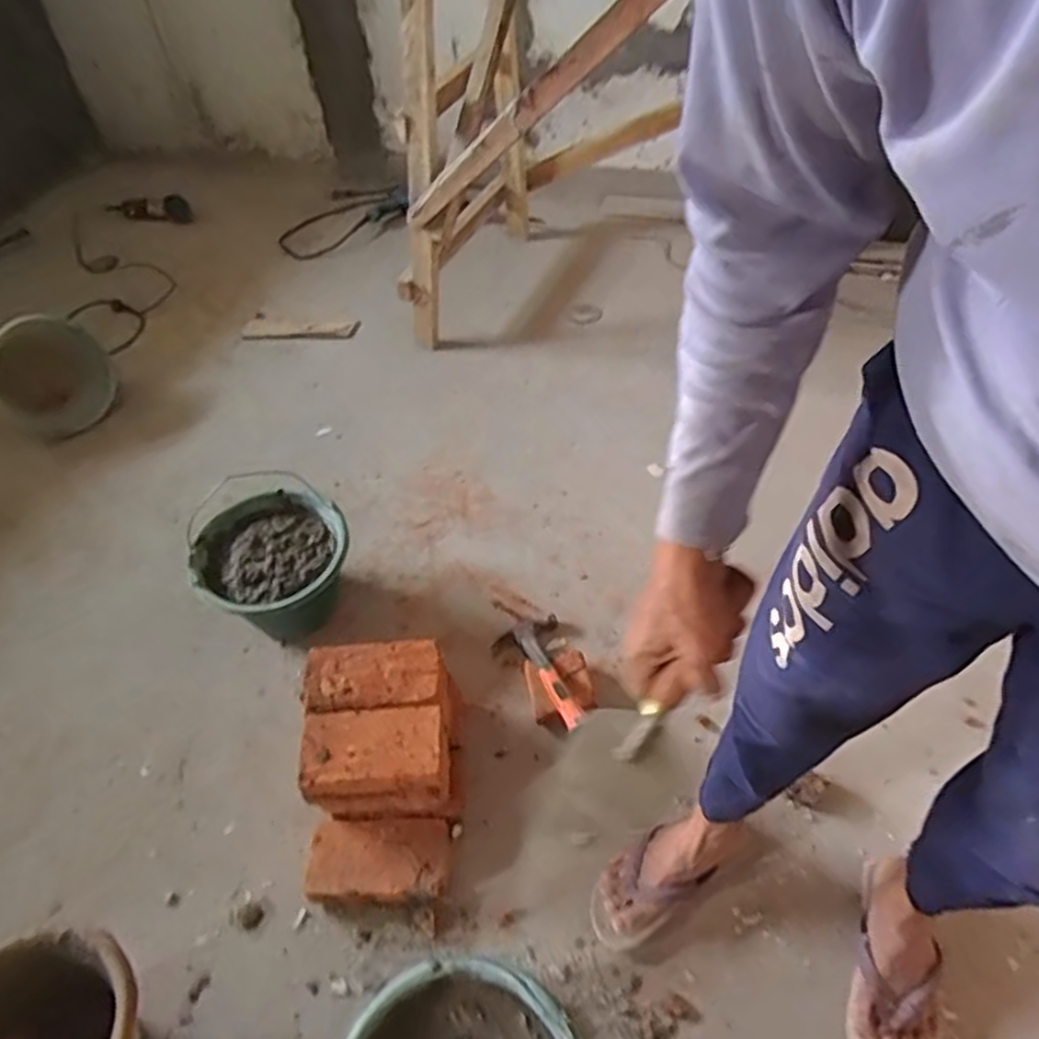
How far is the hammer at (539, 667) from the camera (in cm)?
118.0
